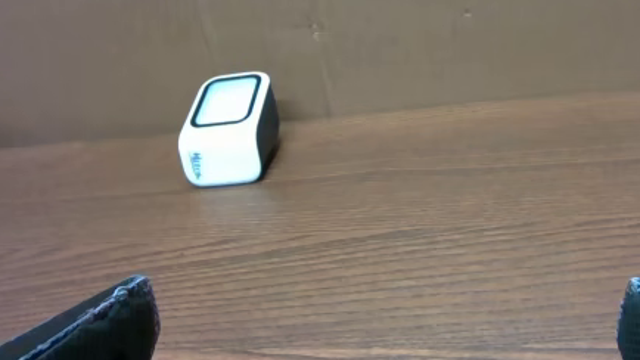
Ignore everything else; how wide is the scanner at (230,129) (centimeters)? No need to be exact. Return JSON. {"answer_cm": 11}
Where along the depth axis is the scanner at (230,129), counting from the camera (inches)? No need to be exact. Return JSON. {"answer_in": 20}
